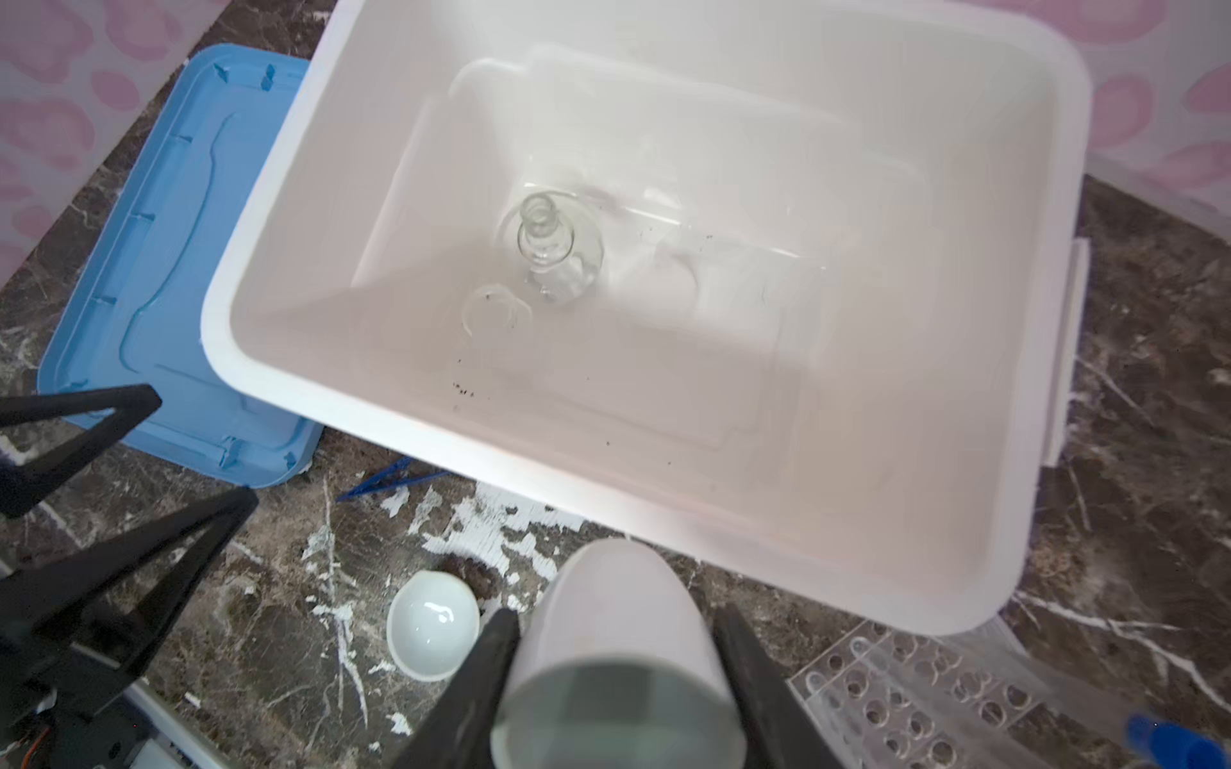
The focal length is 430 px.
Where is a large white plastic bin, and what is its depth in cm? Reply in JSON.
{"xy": [784, 398], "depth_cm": 32.7}
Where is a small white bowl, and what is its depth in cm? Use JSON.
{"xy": [433, 612], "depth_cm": 30.3}
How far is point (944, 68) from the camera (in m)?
0.19
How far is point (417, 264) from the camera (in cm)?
27.5
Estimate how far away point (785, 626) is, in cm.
30.5
